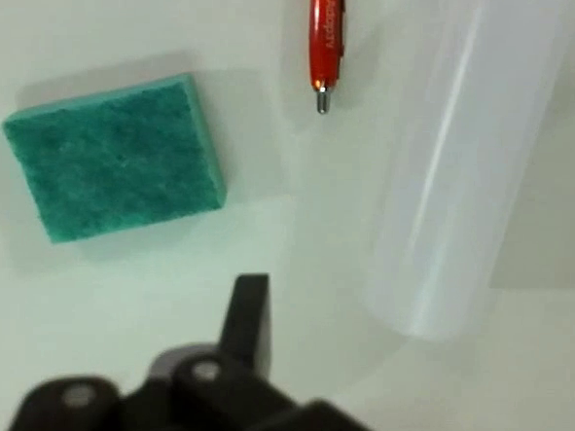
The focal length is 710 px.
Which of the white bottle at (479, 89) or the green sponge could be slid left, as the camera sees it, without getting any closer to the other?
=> the green sponge
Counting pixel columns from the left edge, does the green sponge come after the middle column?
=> no
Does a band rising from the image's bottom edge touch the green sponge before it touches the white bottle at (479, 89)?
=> yes
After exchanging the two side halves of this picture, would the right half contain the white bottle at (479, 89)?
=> no
